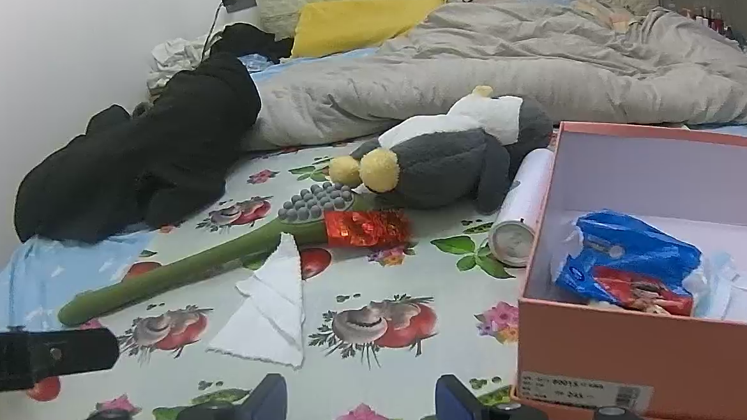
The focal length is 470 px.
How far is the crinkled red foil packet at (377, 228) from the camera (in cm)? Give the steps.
Real size ~ 10.2 cm
Endpoints: (326, 229), (410, 228)
Size in the image = sqrt((410 - 326)**2 + (229 - 228)**2) = 84 px
Distance = focal length * real size / size in the image = 470 * 10.2 / 84 = 57.1 cm
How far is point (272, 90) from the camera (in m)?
1.00
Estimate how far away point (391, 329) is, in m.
0.45
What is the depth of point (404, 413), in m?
0.36
